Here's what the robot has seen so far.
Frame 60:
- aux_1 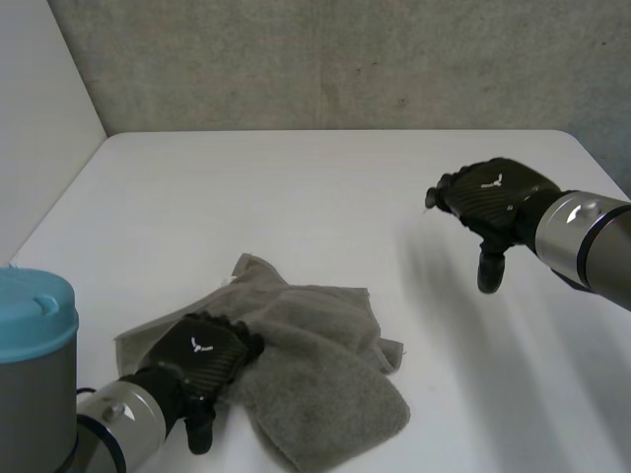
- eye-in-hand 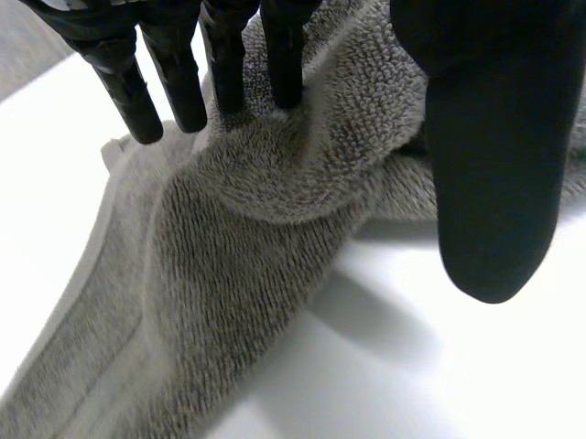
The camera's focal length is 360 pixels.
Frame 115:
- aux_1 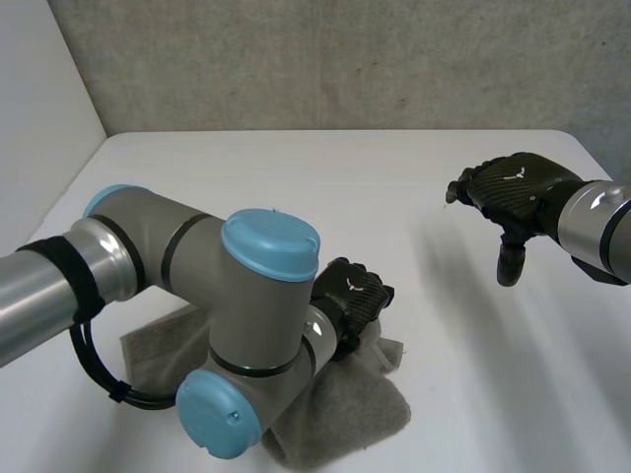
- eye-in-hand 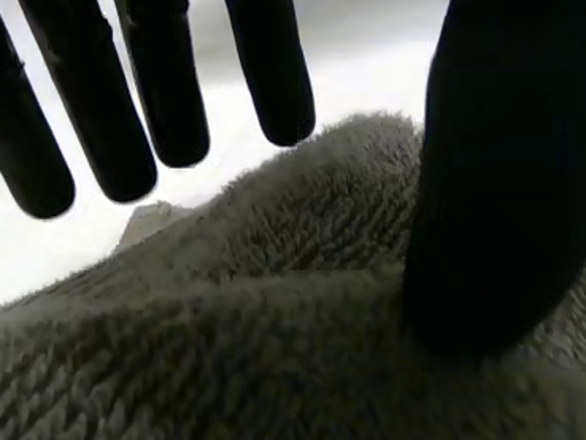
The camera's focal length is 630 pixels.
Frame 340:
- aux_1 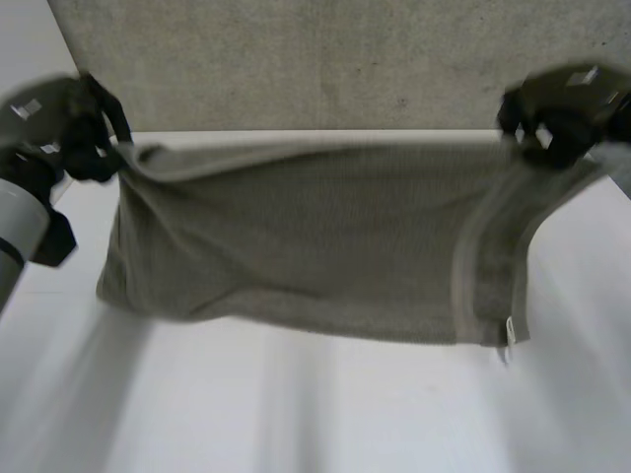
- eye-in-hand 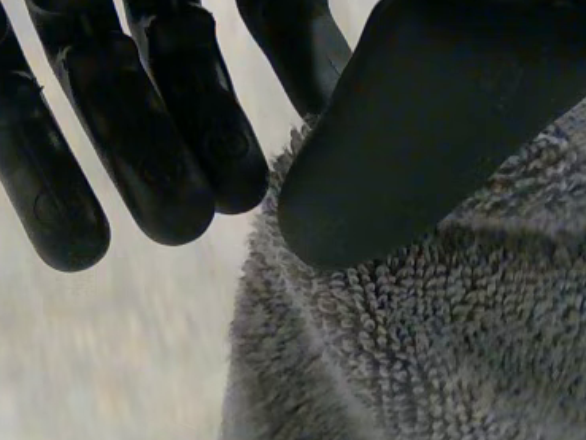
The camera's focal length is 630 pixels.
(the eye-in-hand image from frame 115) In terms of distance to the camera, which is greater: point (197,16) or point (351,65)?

Point (197,16)

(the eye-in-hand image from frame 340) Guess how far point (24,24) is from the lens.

651 mm

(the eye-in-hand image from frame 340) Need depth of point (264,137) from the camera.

705 mm

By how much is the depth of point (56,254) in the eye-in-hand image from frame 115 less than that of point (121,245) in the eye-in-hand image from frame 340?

388 mm

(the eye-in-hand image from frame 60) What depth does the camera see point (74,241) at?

310 mm

